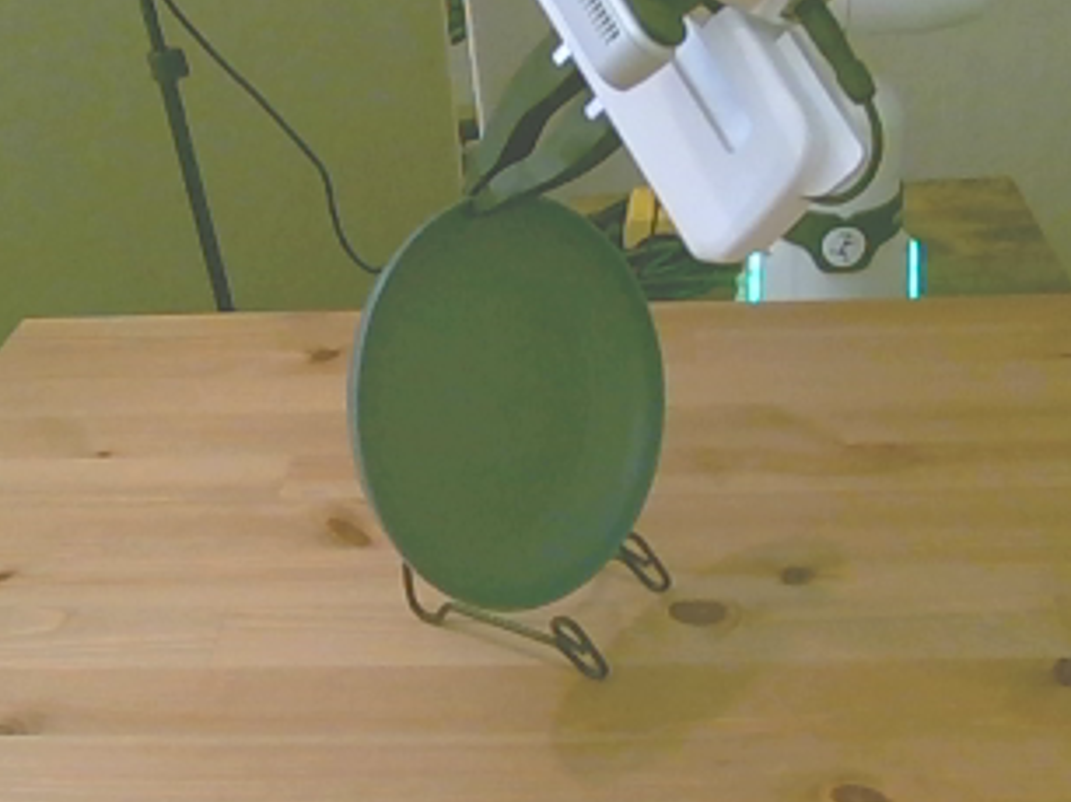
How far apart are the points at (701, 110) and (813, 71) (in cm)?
4.5
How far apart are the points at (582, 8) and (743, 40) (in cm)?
7.8
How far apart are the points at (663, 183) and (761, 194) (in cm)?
4.6
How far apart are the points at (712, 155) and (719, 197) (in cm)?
1.6
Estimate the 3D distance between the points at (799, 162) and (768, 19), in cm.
5.6
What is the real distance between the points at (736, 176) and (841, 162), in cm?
4.0
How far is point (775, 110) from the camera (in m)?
0.500
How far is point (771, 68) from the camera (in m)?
0.499
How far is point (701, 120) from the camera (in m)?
0.522
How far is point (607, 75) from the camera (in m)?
0.545
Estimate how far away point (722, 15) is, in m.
0.506
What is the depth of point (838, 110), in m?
0.501
